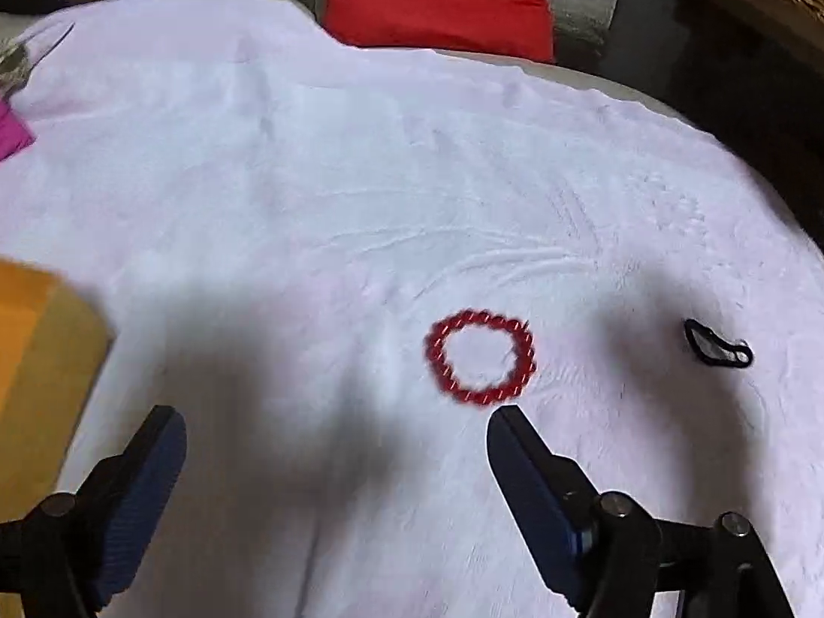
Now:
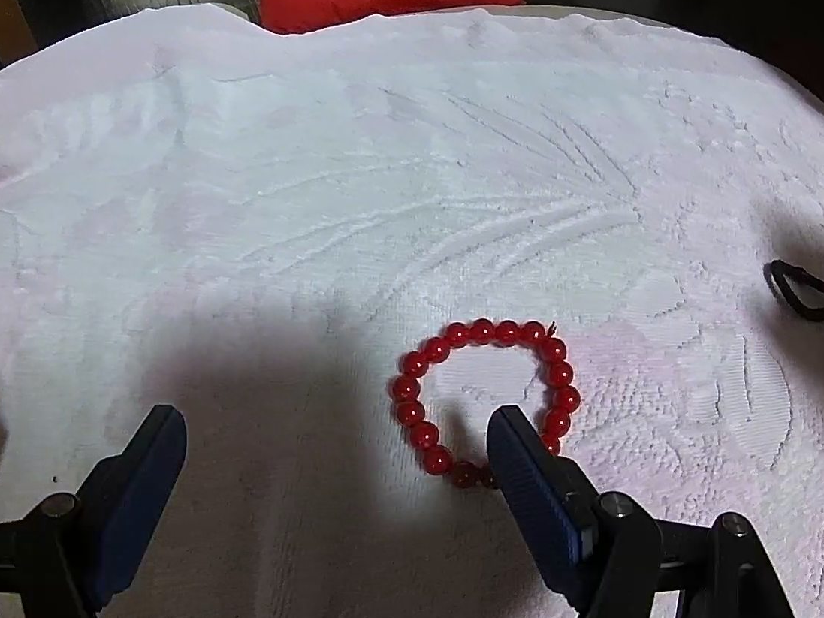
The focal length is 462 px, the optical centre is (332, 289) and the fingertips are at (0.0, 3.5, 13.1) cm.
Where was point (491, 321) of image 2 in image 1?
[490, 314]
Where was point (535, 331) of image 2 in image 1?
[515, 325]
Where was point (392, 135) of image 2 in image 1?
[436, 169]
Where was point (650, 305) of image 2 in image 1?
[590, 328]
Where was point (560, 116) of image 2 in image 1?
[561, 181]
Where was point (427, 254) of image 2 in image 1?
[454, 263]
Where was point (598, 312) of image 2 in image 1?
[556, 322]
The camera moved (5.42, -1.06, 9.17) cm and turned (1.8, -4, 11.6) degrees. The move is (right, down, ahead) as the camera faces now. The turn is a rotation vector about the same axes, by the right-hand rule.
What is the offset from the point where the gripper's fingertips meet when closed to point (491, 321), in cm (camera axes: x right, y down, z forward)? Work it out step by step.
Same point in image 1: (490, 314)
Lens distortion: too large to triangulate
Estimated depth ≈ 16.0 cm
Right of the camera ≈ 5.8 cm
Down from the camera ≈ 1.2 cm
Offset = (right, down, depth) - fingertips = (5.8, 1.2, 16.0) - (0.0, 3.5, 13.1) = (5.8, -2.3, 2.9) cm
Between the fingers? no
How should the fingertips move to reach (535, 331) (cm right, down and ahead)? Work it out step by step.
Same point in image 1: (515, 325)
Lens distortion: too large to triangulate
Estimated depth ≈ 15.3 cm
Right of the camera ≈ 7.3 cm
Down from the camera ≈ 1.5 cm
Offset = (right, down, depth) - fingertips = (7.3, 1.5, 15.3) - (0.0, 3.5, 13.1) = (7.3, -2.0, 2.2) cm
Between the fingers? no
